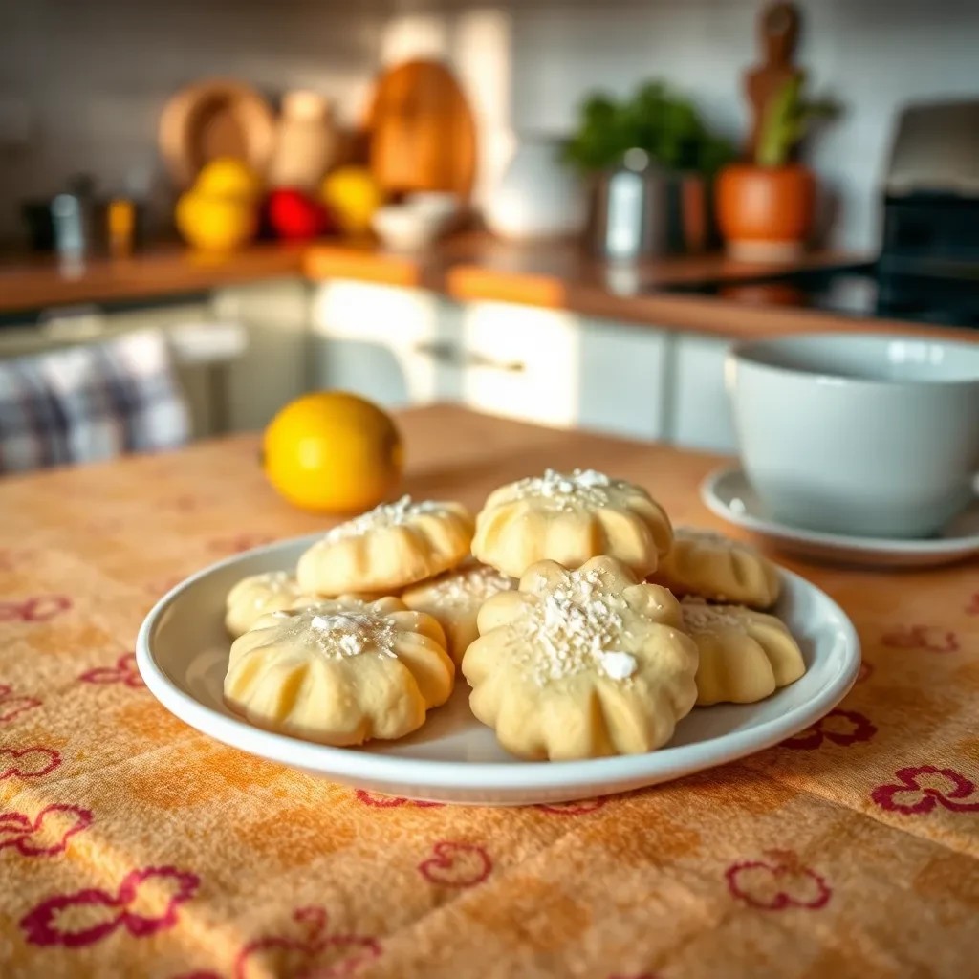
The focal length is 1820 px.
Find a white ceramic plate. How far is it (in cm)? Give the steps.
Position in the image: (454, 732)
Endpoints: (146, 684), (837, 703)
Size in the image = sqrt((837 - 146)^2 + (703 - 684)^2) = 691 px
True size ≈ 20.8 cm
Depth = focal length * true size / size in the image = 1820 * 20.8 / 691 = 54.8 cm
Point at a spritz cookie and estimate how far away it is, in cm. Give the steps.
Position in the image: (581, 663)
Endpoints: (462, 668), (695, 659)
Size in the image = sqrt((695 - 462)^2 + (668 - 659)^2) = 233 px
True size ≈ 6.9 cm
Depth = focal length * true size / size in the image = 1820 * 6.9 / 233 = 53.9 cm
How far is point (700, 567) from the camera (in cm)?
58.7
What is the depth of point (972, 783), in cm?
55.3
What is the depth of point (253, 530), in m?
0.697
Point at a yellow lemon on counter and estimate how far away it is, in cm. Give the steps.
Position in the image: (333, 452)
Endpoints: (262, 443), (402, 462)
Size in the image = sqrt((402 - 262)^2 + (462 - 443)^2) = 141 px
True size ≈ 5.4 cm
Depth = focal length * true size / size in the image = 1820 * 5.4 / 141 = 69.7 cm
